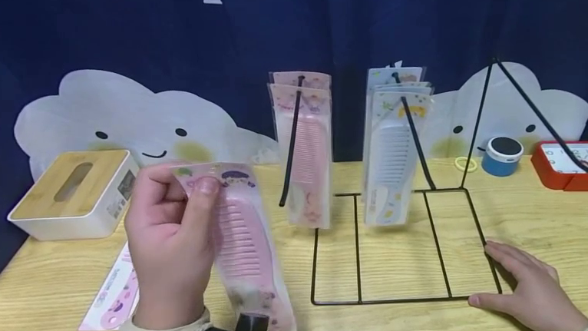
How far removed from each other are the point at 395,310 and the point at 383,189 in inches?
6.89

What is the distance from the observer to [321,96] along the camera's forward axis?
390 mm

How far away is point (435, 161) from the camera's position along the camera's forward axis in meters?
0.661

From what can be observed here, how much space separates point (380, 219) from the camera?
525mm

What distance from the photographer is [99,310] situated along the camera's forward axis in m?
0.533

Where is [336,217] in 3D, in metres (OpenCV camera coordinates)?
(0.069, 0.094, 0.592)

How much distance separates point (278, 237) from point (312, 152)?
0.649 ft

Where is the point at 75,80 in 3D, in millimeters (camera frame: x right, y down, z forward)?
(-314, -139, 614)

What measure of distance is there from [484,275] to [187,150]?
0.544 meters

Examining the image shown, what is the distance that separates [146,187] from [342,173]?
40.7cm

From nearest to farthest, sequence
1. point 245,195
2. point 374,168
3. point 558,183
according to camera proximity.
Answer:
point 245,195
point 374,168
point 558,183

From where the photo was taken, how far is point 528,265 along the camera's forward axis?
42.7 centimetres

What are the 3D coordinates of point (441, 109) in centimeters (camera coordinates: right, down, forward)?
(24.3, -10.4, 57.7)

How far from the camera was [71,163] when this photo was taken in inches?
27.35

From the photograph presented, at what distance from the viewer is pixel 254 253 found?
1.146 feet

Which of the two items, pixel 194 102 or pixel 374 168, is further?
pixel 194 102

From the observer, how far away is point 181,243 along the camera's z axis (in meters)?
0.296

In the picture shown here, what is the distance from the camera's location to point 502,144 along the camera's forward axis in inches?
23.32

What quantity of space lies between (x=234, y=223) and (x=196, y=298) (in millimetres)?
73

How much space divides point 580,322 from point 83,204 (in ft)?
2.216

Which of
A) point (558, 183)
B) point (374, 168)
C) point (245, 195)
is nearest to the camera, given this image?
point (245, 195)
